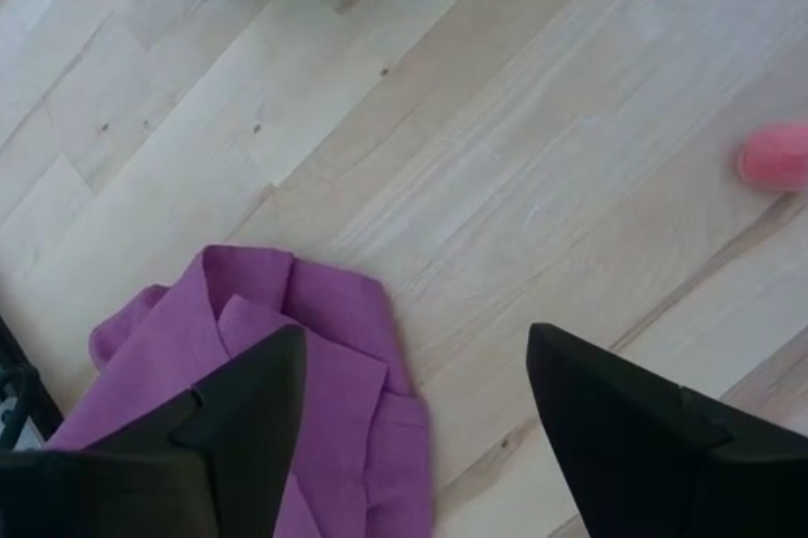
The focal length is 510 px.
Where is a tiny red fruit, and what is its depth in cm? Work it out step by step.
Position in the image: (783, 153)
Endpoints: (783, 122), (783, 192)
Span in the image = 192 − 122 = 70 px
Actual span ≈ 3.0 cm
Depth = focal length × actual span / span in the image = 510 × 3.0 / 70 = 21.9 cm
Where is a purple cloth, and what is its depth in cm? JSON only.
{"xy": [337, 395], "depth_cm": 24.8}
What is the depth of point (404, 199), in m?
0.277
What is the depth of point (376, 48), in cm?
28.9
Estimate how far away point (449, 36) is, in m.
0.277
